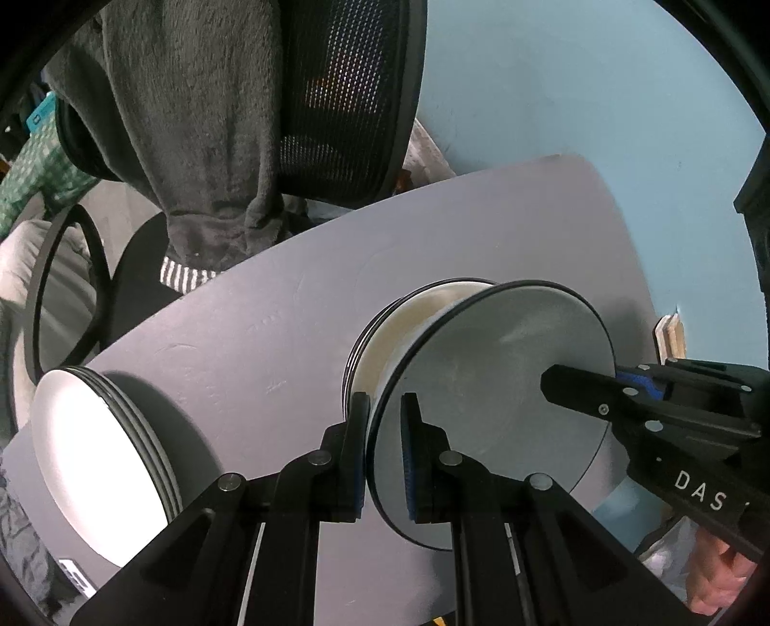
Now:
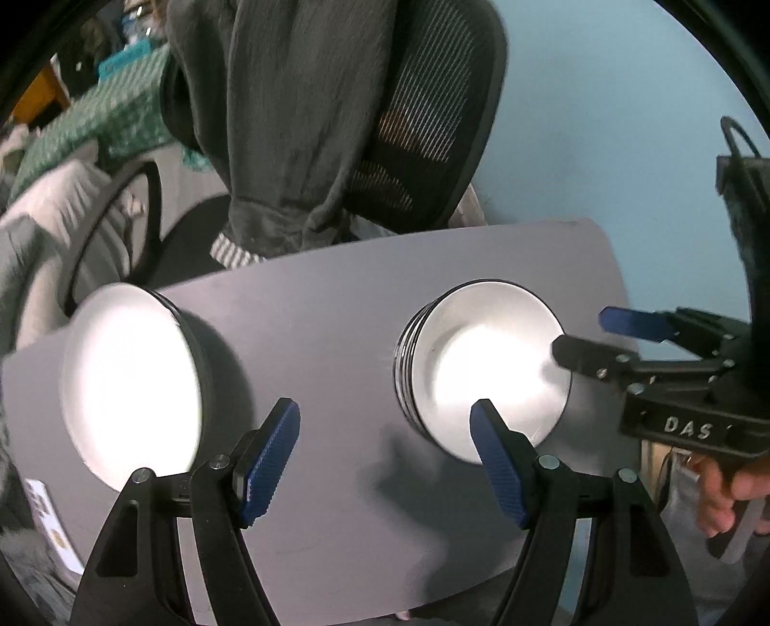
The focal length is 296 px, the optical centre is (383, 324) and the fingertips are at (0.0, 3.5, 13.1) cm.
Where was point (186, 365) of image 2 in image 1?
[129, 448]
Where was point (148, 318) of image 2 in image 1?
[84, 402]
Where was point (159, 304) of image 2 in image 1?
[87, 387]
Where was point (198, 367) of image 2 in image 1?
[139, 447]
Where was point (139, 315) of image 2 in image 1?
[76, 400]
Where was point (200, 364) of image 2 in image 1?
[142, 439]
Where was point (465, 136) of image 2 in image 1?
[391, 77]
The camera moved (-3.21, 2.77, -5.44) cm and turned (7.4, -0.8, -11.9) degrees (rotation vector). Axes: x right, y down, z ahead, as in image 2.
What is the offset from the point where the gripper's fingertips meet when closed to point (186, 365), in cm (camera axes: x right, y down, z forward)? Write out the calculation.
Same point in image 1: (129, 448)
Lens distortion: too large to triangulate
Depth by eye ≈ 16.5 cm
Right of the camera ≈ -13.1 cm
Down from the camera ≈ 2.7 cm
Offset = (right, down, depth) − fingertips = (-13.1, 2.7, 16.5) − (0.0, 3.5, 13.1) = (-13.1, -0.8, 3.4) cm
If I closed now, would that point be between the fingertips? no
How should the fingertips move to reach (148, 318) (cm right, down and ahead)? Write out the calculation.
Same point in image 1: (84, 402)
Lens distortion: too large to triangulate
Depth by eye ≈ 17.7 cm
Right of the camera ≈ -18.3 cm
Down from the camera ≈ -0.5 cm
Offset = (right, down, depth) − fingertips = (-18.3, -0.5, 17.7) − (0.0, 3.5, 13.1) = (-18.3, -4.0, 4.6) cm
If I closed now, would that point be between the fingertips? no
